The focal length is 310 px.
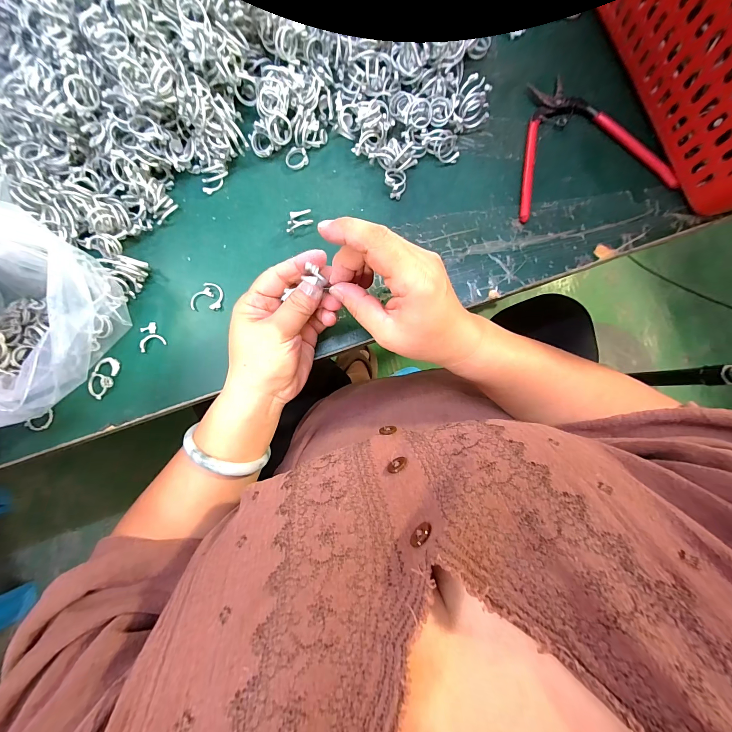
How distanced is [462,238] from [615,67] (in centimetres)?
22.8

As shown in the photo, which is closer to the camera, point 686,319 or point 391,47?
point 391,47

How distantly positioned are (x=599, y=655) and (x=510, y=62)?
457 mm

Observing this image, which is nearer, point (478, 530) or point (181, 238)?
point (478, 530)

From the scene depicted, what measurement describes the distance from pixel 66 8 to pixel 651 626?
53.1cm

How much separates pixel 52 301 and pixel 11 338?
10.8 centimetres

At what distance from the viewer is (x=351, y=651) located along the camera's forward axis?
0.405 feet

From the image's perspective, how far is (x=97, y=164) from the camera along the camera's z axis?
29.6cm

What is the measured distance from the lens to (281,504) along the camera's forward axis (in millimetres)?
179

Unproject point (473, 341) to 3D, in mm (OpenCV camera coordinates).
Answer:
(79, -18, 227)

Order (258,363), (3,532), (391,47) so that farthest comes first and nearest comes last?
(3,532), (391,47), (258,363)

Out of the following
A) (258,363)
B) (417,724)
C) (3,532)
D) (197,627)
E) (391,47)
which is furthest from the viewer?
(3,532)

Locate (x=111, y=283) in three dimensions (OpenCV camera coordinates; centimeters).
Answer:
(-23.5, -7.6, 28.7)

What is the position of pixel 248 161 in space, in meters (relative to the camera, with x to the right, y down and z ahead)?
(-0.118, -0.207, 0.314)

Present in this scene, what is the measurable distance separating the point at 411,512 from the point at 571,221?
12.05 inches

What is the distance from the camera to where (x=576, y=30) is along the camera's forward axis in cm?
31.2

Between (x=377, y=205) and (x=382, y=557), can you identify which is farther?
(x=377, y=205)

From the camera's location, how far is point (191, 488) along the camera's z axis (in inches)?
9.27

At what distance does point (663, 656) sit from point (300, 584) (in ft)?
0.441

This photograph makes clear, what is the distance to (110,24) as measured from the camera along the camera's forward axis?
0.250m

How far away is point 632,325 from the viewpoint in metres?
1.005

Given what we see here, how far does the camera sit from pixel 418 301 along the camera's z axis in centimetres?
19.0

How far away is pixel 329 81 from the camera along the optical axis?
0.299m
